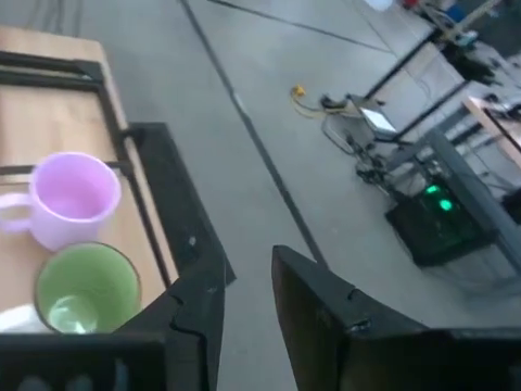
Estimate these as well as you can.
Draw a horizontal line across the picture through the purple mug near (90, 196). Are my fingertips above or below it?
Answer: below
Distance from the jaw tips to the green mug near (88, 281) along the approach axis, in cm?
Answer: 27.1 cm
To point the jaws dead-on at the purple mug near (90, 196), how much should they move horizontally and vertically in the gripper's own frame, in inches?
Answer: left 6.9 in and down 4.2 in
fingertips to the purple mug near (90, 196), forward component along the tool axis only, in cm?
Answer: 34.6 cm
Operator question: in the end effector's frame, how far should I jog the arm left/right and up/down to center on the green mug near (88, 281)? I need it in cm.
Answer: left 16.5 cm and down 19.2 cm
